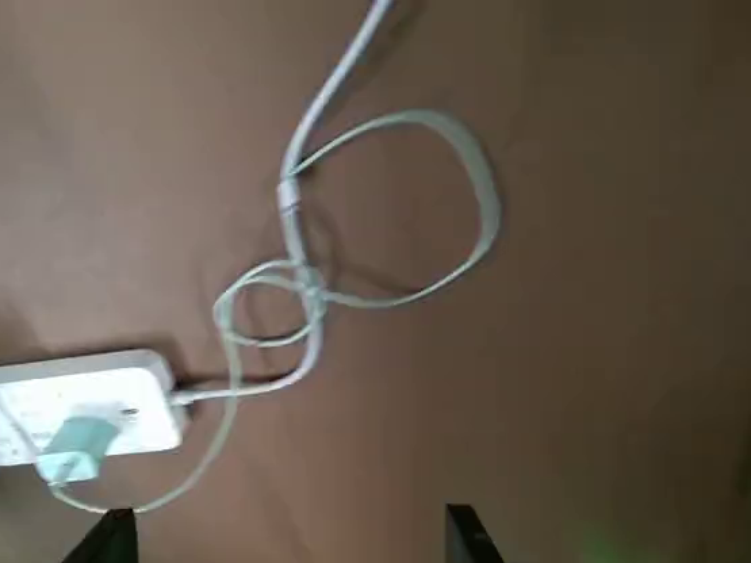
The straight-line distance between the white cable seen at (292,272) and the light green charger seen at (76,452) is 21 cm.
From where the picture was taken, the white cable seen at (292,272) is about 38 cm away.
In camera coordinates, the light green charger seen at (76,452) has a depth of 39 cm.
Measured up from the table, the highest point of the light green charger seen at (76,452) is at 7 cm.
